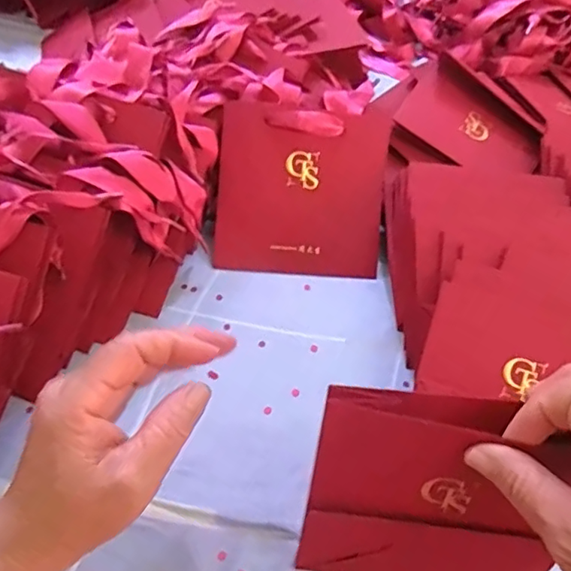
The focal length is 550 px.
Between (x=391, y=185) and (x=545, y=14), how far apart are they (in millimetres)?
381

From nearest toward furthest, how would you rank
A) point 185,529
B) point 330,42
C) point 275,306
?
1. point 185,529
2. point 275,306
3. point 330,42

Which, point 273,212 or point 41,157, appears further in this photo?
point 273,212

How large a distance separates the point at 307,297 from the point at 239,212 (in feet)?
0.302

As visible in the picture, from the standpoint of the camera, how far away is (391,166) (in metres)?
0.515

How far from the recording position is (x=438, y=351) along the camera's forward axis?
372 millimetres

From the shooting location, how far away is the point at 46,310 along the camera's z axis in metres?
0.384

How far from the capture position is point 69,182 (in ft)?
1.292

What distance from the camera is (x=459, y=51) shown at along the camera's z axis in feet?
2.299

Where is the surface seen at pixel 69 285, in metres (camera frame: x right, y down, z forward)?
(-0.147, 0.000, 0.390)

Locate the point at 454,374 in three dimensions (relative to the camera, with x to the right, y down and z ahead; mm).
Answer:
(116, 61, 369)

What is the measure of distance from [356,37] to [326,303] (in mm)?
384

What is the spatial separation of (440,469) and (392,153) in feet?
1.089

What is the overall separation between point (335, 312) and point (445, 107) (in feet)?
0.798

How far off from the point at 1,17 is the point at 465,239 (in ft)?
2.138

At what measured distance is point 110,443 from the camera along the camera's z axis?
0.254 metres

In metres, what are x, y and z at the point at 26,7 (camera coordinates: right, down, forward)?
(-0.316, -0.340, 0.723)

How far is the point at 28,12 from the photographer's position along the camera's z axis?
2.397 feet

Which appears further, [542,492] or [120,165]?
[120,165]

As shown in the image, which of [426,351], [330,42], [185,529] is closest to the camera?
[185,529]

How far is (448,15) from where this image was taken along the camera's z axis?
2.546 ft

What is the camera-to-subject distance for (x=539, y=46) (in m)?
0.677
